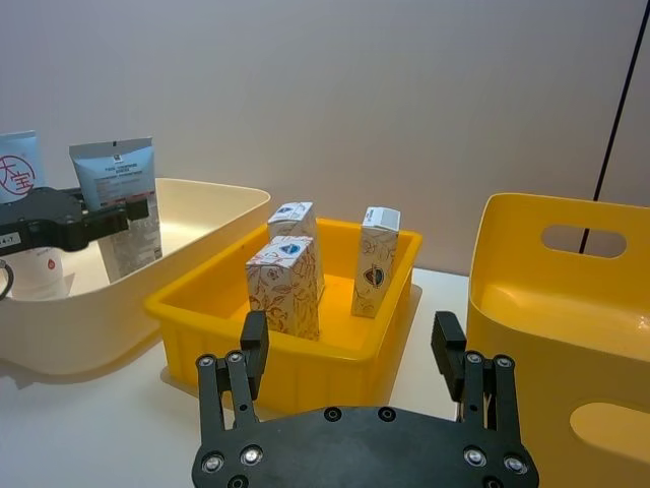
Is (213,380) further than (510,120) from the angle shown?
No

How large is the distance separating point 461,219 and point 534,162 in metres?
0.103

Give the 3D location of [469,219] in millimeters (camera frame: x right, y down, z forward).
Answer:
(176, -31, 490)

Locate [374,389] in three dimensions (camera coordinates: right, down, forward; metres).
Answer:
(0.035, 0.108, 0.296)

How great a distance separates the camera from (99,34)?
586 millimetres

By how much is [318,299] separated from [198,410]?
0.180 m

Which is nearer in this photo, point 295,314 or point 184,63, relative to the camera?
point 295,314

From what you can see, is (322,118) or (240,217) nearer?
(240,217)

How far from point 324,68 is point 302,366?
1.216ft

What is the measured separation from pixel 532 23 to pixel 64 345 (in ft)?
1.695

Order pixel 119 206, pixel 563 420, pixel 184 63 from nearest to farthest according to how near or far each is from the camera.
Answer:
pixel 563 420 < pixel 119 206 < pixel 184 63

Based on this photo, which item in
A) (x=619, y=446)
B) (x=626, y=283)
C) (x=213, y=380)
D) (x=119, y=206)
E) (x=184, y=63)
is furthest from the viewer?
(x=184, y=63)

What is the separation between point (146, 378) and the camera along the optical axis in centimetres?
32.7

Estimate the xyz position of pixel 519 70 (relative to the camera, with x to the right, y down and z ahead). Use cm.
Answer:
(20.3, -18.2, 41.6)

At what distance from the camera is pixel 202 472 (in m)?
0.104

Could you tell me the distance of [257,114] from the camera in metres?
0.541

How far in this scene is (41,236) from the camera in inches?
11.96

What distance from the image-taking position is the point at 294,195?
1.857 feet

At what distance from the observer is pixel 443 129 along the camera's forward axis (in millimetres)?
463

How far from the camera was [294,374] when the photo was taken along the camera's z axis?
270 millimetres

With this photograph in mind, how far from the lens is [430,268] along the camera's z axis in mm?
531

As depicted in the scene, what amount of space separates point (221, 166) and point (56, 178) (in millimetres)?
386

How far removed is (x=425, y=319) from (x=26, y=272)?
0.408 meters
